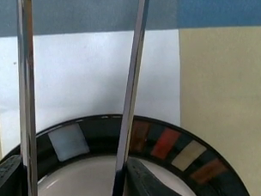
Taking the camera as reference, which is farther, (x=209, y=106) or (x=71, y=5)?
(x=209, y=106)

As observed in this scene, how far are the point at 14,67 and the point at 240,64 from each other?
169 mm

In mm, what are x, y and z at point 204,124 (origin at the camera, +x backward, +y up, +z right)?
(-268, -21, 56)

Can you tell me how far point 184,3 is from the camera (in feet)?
0.844

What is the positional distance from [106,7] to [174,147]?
11.2 cm

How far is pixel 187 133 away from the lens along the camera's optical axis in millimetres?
243

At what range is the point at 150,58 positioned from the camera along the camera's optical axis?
0.845 feet

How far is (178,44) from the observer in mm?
260

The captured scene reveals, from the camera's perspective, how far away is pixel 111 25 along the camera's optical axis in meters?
0.252

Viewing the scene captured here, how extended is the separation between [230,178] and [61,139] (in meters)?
0.125

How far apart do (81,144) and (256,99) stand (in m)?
0.139

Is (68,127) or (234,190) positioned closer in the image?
(68,127)

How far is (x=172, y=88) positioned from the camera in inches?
10.31

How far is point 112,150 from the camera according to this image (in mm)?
247

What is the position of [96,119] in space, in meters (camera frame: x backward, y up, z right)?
(-0.234, -0.015, -0.024)

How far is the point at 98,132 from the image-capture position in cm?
23.8

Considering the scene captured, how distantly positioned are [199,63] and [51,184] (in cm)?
14.4

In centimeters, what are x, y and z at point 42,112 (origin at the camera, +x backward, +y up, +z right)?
(-25.0, -1.1, -6.7)

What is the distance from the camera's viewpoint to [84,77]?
252 mm

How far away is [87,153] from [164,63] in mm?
87
